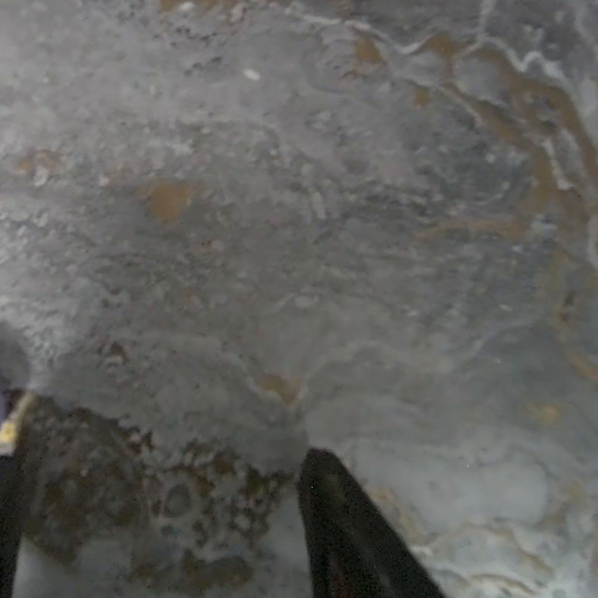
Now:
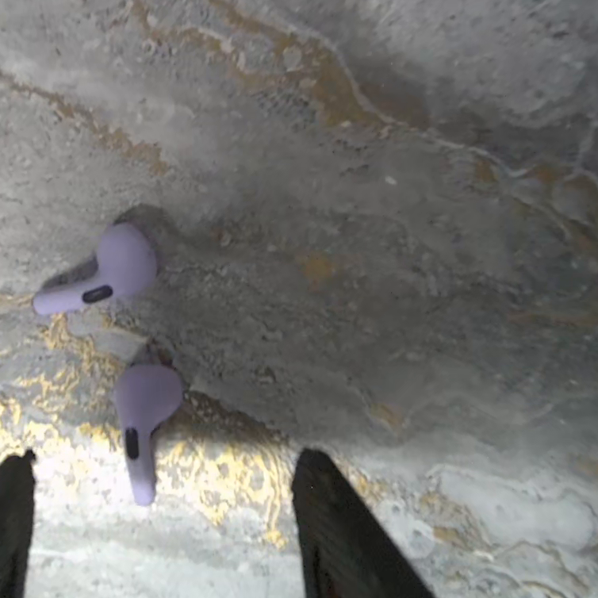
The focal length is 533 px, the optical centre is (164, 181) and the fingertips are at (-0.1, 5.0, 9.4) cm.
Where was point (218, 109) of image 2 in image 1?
[14, 1]
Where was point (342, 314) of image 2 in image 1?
[205, 258]
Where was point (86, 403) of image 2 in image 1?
out of view
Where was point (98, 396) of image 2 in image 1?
out of view
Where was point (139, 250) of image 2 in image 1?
out of view
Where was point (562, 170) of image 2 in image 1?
[463, 39]
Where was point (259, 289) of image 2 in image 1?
[93, 239]
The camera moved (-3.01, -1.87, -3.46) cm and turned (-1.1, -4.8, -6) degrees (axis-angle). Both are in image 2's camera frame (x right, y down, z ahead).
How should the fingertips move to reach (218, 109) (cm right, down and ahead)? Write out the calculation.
In image 1: (14, 1)
Lens distortion: small
With the camera's turn undone = (14, 1) rotated by (1.1, 4.8, 6) degrees = (80, -19)
Shift in x = 80 - 218 = -138 px
Pixels from centre = 80 - 164 = -84 px
Depth = (focal length * move right - pixels from centre * move ahead) / shift = (533 * (-3.01) - (-84) * (-3.46)) / (-138) = (-1604.33 - 290.64) / (-138) = -1894.97 / (-138) = 13.7 cm
Right of the camera ~ 1.4 cm
Down from the camera ~ -1.7 cm
From the fingertips = (right, down, depth) - fingertips = (1.4, -1.7, 13.7) - (-0.1, 5.0, 9.4) = (1.5, -6.7, 4.3) cm
Between the fingers? no
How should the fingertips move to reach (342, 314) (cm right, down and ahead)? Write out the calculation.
In image 1: (205, 258)
Lens distortion: small
With the camera's turn undone = (205, 258) rotated by (1.1, 4.8, 6) degrees = (242, 254)
Shift in x = 242 - 342 = -100 px
Pixels from centre = 242 - 164 = 78 px
Depth = (focal length * move right - pixels from centre * move ahead) / shift = (533 * (-3.01) - 78 * (-3.46)) / (-100) = (-1604.33 - (-269.88)) / (-100) = -1334.45 / (-100) = 13.3 cm
Right of the camera ~ 4.5 cm
Down from the camera ~ 3.1 cm
From the fingertips = (right, down, depth) - fingertips = (4.5, 3.1, 13.3) - (-0.1, 5.0, 9.4) = (4.6, -1.9, 3.9) cm
Between the fingers? no
